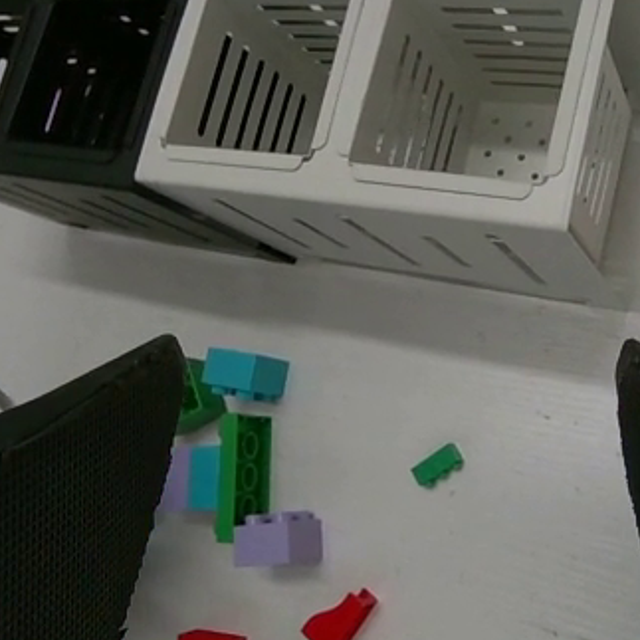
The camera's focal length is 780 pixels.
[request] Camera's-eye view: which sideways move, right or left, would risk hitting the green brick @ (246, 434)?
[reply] left
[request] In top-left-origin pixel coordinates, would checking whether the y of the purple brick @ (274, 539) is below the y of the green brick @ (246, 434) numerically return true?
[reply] no
